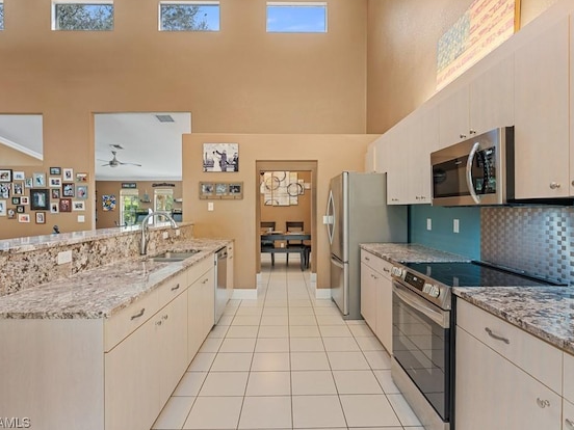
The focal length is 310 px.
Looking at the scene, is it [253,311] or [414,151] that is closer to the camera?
[414,151]

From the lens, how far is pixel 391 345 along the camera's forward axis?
8.30 ft

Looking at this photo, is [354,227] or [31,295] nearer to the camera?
[31,295]

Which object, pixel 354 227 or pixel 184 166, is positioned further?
pixel 184 166

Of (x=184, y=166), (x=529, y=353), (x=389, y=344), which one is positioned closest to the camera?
(x=529, y=353)

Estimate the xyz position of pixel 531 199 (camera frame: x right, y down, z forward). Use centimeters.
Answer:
(129, -8, 162)

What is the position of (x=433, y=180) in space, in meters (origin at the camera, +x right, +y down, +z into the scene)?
(1.15, -0.27, 2.44)

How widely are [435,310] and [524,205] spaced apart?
0.79m

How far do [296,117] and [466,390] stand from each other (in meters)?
4.95

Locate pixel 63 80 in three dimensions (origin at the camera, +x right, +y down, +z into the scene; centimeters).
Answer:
(-389, -235, 550)

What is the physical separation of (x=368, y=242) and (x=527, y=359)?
2571 mm

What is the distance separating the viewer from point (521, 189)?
1.59m

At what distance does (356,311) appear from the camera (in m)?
3.71

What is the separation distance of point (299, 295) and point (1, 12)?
7158 millimetres

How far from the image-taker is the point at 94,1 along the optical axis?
5571mm

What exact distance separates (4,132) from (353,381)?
924 cm

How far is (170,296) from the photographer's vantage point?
2036mm

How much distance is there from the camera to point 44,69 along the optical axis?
5.50 metres

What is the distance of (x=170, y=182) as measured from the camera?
13.8 metres

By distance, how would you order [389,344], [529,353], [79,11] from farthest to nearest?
1. [79,11]
2. [389,344]
3. [529,353]

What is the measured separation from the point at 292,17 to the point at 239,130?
2.31 m

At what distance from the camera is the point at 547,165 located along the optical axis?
1425 mm

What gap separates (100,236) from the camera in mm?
2230
